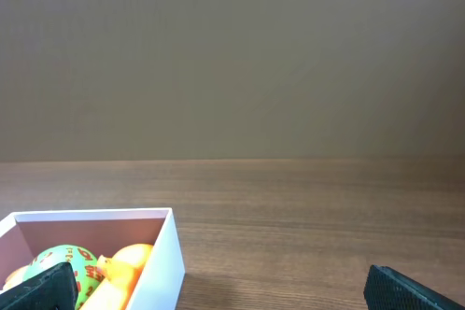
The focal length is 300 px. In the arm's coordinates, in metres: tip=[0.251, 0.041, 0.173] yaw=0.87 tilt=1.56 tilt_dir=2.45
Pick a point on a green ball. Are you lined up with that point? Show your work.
Green ball: pixel (73, 253)
Spot straight below the gripper: below the image
Offset right in the image ≈ -0.152 m
Offset up in the image ≈ 0.141 m
Image right, in the arm's axes = (cos(yaw), sin(yaw)) = (cos(0.87), sin(0.87)) = (0.645, 0.764)
Image up, in the arm's axes = (-sin(yaw), cos(yaw)) = (-0.764, 0.645)
Move = offset right · image right + offset up · image up = -0.152 · (0.645, 0.764) + 0.141 · (-0.764, 0.645) = (-0.206, -0.025) m
Target = tip + move = (0.251, 0.041) + (-0.206, -0.025) = (0.045, 0.016) m
Distance to move = √((-0.206)² + (-0.025)²) = 0.208 m
Lined up (within 0.02 m)? 0.208 ≥ 0.02, so no
